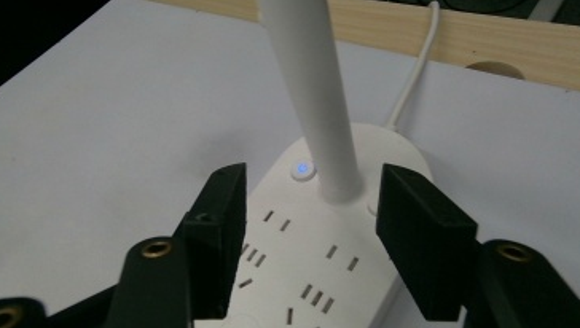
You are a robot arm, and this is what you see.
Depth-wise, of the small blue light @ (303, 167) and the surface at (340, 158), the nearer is the surface at (340, 158).
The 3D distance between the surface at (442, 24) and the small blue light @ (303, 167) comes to 22.9 centimeters.
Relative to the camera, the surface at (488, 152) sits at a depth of 22.5 centimeters.
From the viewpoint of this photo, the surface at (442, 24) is 33.6 centimeters away.
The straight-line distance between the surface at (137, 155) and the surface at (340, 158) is 21.7 centimeters.
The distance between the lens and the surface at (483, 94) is 25.1 centimeters.
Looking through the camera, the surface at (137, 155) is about 31.0 centimeters away.
